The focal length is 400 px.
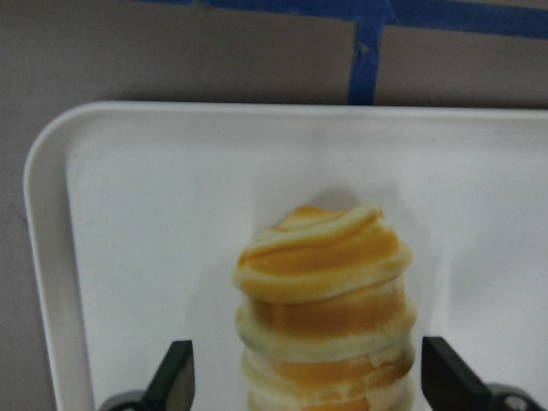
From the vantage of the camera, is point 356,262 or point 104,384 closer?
point 356,262

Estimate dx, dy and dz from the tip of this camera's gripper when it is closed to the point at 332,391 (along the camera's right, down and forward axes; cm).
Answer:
(0.7, 0.5, -2.7)

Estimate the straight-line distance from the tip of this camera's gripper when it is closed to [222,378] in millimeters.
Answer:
47

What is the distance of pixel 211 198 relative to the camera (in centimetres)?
15.9

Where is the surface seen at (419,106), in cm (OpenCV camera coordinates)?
(5.5, -3.8, 15.2)

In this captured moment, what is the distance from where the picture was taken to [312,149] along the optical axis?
0.154 m

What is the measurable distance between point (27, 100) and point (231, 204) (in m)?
0.087

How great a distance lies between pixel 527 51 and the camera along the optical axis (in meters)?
0.147

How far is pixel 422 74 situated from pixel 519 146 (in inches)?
1.87

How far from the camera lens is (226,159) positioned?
15.5cm

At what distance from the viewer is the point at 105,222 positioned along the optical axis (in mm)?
161

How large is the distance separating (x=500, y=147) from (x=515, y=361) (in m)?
0.100

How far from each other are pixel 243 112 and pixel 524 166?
0.111 m

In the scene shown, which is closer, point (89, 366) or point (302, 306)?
point (302, 306)

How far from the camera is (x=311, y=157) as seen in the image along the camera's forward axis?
15.5 centimetres

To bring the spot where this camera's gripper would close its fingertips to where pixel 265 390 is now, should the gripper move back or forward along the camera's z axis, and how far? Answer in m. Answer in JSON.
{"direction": "back", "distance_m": 0.021}

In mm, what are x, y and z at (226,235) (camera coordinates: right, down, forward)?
(-20, 12, 163)

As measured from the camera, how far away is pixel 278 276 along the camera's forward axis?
5.21 inches

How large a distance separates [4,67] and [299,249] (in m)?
0.128

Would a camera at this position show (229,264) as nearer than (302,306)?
No

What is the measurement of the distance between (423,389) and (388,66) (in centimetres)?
12.0

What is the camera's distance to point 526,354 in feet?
0.587

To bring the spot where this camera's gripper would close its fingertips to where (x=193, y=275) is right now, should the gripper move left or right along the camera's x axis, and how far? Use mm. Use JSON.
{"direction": "left", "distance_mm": 46}

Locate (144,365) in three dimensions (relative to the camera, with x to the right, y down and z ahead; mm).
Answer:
(-59, 72, 180)

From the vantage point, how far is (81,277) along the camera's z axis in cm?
16.8
